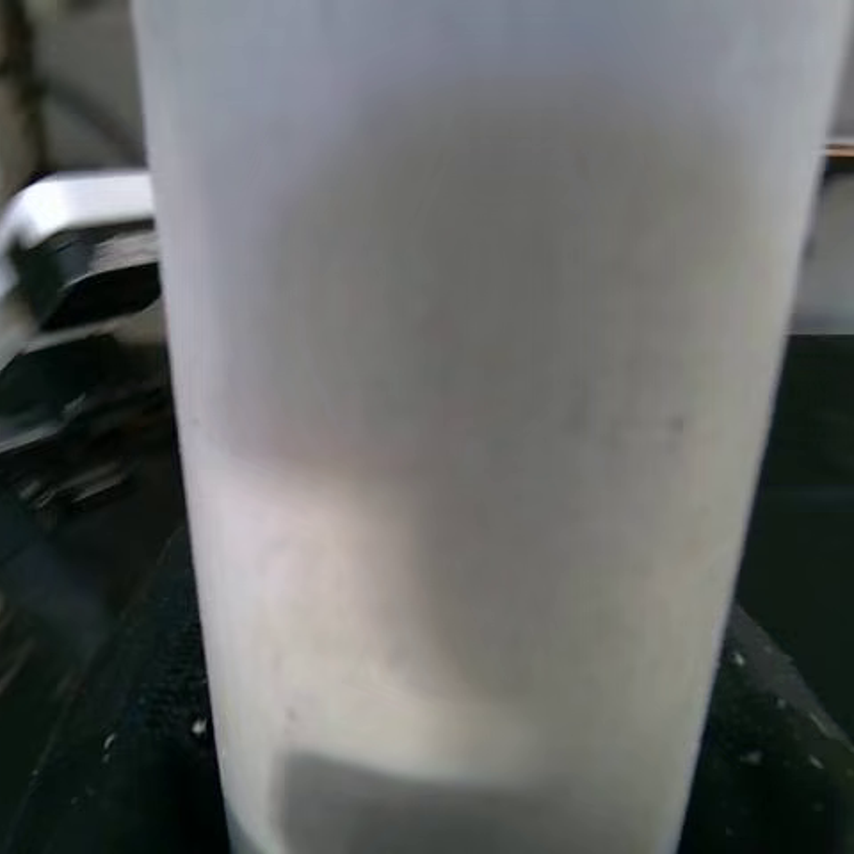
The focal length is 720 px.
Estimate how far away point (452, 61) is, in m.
0.04
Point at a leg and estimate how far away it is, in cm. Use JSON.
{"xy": [486, 443], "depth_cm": 5.2}
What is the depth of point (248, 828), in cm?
6.1
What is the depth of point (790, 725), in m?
0.06
